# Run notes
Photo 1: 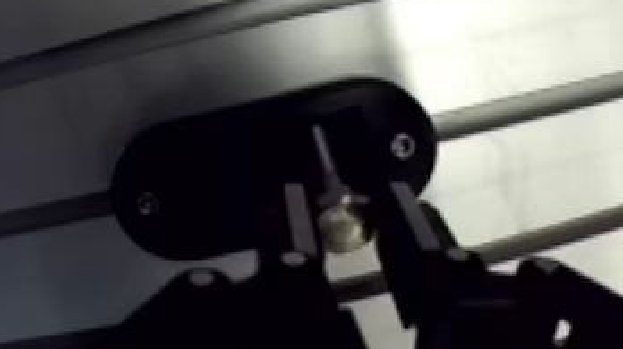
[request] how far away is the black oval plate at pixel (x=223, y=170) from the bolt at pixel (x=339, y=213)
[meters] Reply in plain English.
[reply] The black oval plate at pixel (x=223, y=170) lies at a distance from the bolt at pixel (x=339, y=213) of about 0.050 m.
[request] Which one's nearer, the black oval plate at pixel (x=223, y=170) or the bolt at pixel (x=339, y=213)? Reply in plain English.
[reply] In this photo, of the black oval plate at pixel (x=223, y=170) and the bolt at pixel (x=339, y=213), the one closer to the camera is the bolt.
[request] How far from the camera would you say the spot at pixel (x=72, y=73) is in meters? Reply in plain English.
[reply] From the lens, the spot at pixel (x=72, y=73) is about 0.207 m away.
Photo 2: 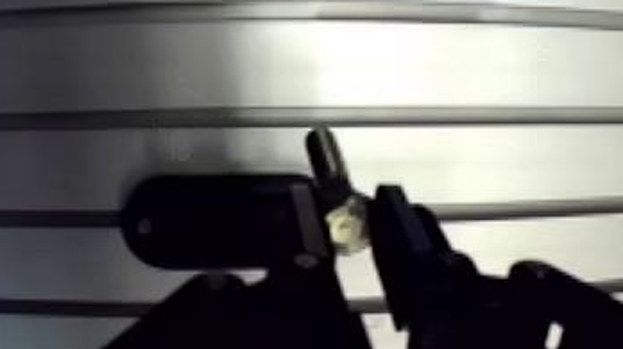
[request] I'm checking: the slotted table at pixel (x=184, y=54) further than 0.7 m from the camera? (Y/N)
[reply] N
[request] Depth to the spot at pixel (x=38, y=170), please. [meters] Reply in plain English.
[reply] The spot at pixel (x=38, y=170) has a depth from the camera of 0.315 m.
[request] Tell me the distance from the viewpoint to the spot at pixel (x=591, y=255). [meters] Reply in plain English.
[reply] The distance between the lens and the spot at pixel (x=591, y=255) is 0.365 m.
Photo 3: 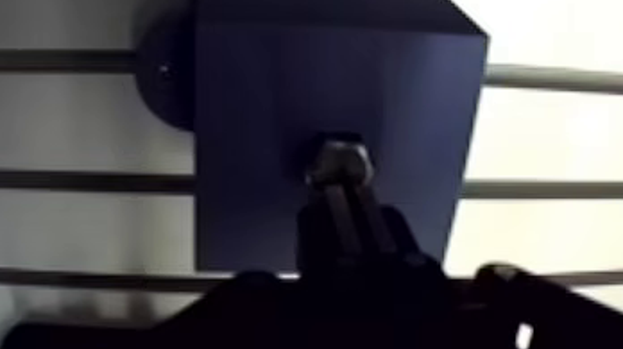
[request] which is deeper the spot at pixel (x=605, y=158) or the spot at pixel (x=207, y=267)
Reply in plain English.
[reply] Of the spot at pixel (x=605, y=158) and the spot at pixel (x=207, y=267), the more remote from the camera is the spot at pixel (x=605, y=158).
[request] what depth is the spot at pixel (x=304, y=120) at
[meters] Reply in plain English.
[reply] The spot at pixel (x=304, y=120) is at a depth of 0.176 m.
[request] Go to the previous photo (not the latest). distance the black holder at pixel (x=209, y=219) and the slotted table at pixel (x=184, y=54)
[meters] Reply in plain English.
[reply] A straight line from the black holder at pixel (x=209, y=219) to the slotted table at pixel (x=184, y=54) would be 0.077 m long.
